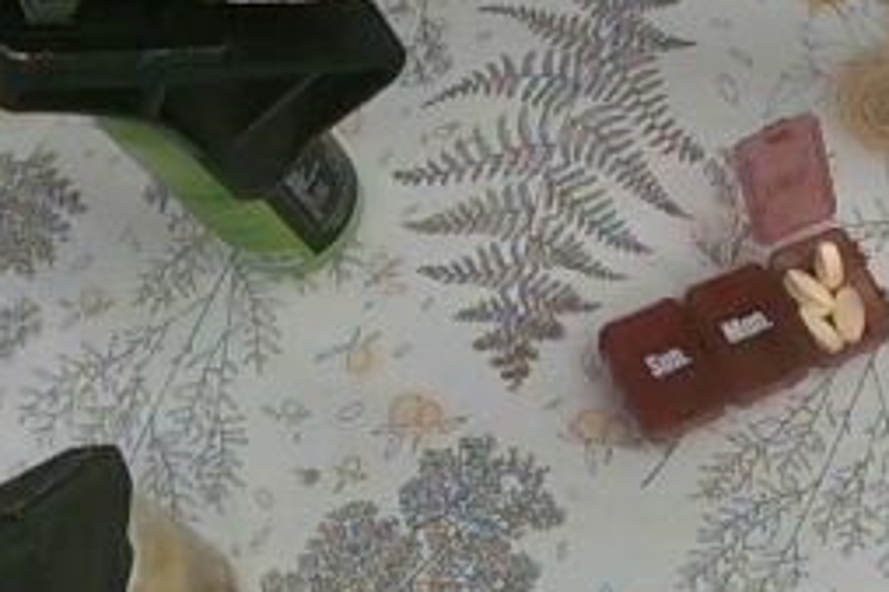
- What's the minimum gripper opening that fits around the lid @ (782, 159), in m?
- 0.028 meters wide.
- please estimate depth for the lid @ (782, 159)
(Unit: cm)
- That's 41.1 centimeters.
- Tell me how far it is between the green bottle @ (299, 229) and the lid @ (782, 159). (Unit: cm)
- They're about 15.0 centimeters apart.
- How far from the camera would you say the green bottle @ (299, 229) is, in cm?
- 42.6 centimeters, roughly.
